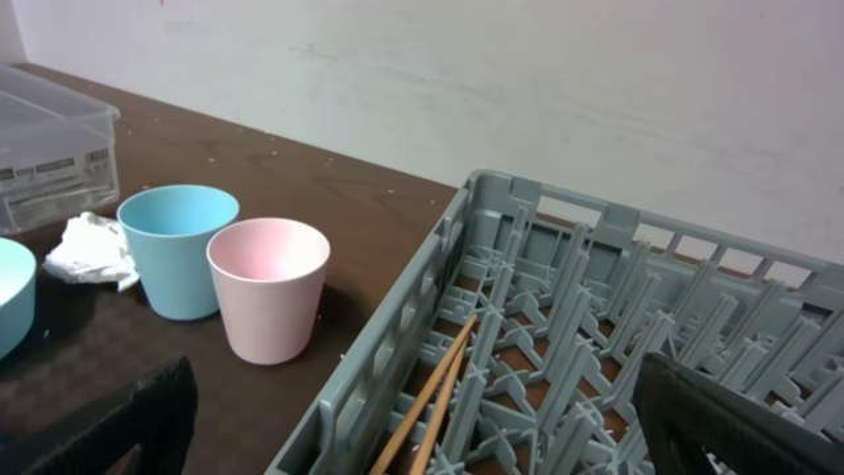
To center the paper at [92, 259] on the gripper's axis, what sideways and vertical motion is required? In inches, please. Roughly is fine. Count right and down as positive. [-10, 3]
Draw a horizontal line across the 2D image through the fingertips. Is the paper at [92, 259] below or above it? Above.
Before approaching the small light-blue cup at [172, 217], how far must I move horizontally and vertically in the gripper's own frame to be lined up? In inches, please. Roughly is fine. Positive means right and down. [-8, 2]
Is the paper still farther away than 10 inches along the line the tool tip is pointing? Nope.
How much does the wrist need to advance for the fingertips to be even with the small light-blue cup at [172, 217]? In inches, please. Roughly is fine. 9
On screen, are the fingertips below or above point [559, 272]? Below.
